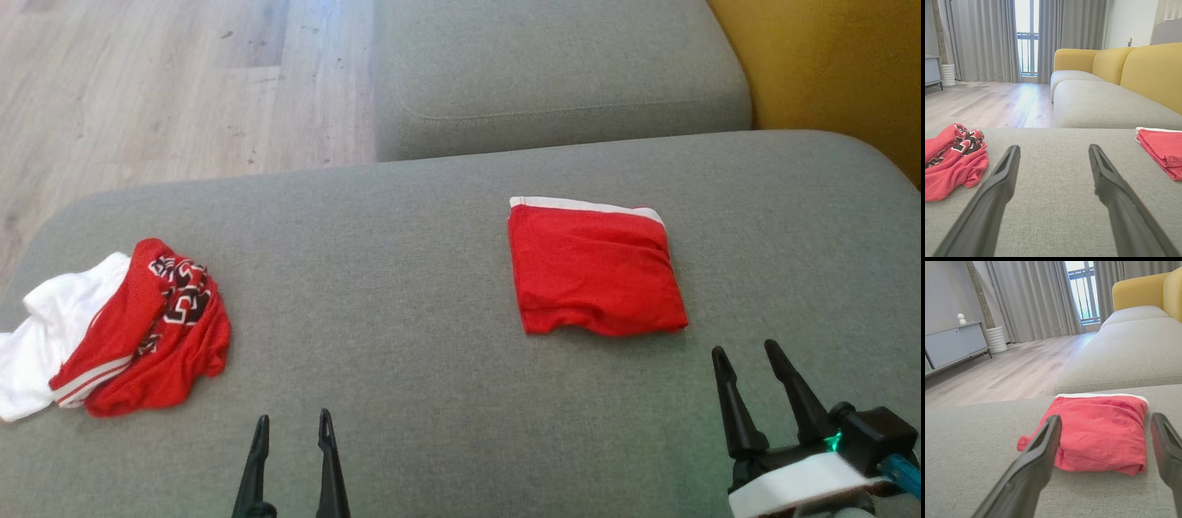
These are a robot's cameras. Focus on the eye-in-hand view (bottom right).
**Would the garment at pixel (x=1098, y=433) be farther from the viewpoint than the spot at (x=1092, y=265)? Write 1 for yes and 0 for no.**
0

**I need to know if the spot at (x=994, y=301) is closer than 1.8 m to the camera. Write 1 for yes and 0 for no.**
0

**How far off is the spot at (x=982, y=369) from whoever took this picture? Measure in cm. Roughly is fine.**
Somewhere near 276 cm.

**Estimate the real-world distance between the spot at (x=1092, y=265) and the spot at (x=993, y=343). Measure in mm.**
Estimated: 1941 mm.

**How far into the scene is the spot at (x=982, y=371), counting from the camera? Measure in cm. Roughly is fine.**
It's about 271 cm away.

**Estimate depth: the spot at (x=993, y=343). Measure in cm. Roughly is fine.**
Its depth is about 352 cm.

